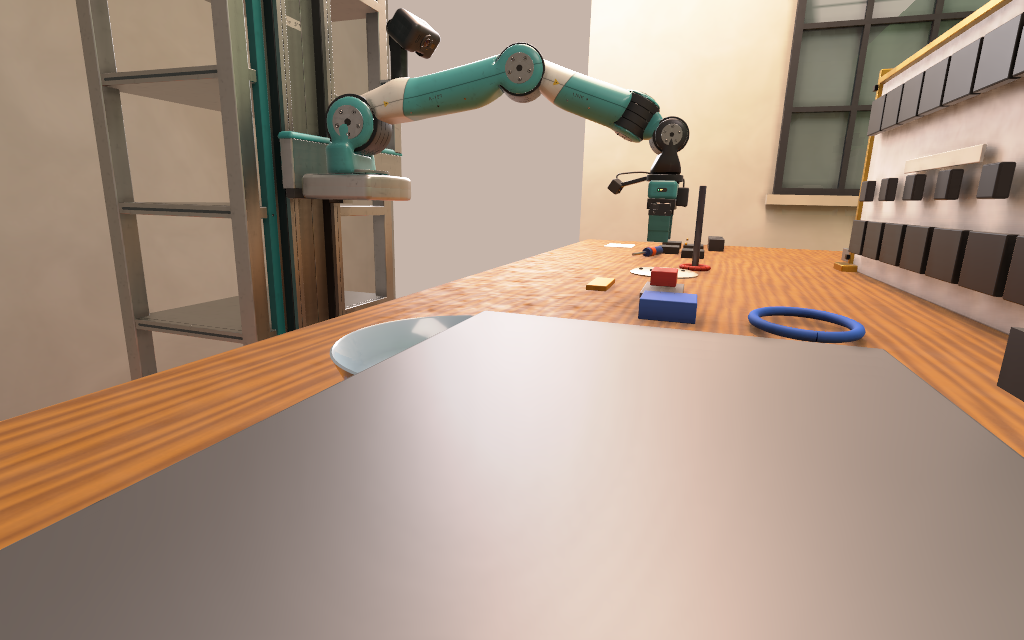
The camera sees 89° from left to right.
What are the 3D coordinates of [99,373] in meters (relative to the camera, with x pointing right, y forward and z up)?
(-1.827, 2.307, -0.237)

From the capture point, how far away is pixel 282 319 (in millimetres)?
1135

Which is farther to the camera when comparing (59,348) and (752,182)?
(752,182)

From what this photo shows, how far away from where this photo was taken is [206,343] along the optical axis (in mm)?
2810

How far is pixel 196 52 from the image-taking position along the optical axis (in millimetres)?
2596

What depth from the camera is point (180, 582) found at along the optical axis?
3.02 inches

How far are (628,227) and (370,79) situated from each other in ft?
6.467

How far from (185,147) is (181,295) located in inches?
29.02

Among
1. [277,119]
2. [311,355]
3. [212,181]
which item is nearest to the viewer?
[311,355]

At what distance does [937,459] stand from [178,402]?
53.6 centimetres

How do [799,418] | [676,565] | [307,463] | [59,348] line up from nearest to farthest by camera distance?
[676,565], [307,463], [799,418], [59,348]

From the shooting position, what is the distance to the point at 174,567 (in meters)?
0.080

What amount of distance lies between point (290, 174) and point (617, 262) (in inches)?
39.94

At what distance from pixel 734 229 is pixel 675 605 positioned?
309.7 centimetres

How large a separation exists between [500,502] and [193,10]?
330.4 cm

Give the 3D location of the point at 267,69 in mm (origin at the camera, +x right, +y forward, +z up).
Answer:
(-486, 1036, 498)

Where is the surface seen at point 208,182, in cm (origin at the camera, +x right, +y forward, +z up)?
(-159.0, 272.8, 72.0)

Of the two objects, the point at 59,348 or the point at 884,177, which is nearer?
the point at 884,177

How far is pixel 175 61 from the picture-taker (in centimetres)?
249.9

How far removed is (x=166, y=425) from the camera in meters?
0.426

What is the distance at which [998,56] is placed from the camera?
2.780 feet

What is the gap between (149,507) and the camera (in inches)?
3.73

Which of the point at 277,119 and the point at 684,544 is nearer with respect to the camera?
the point at 684,544
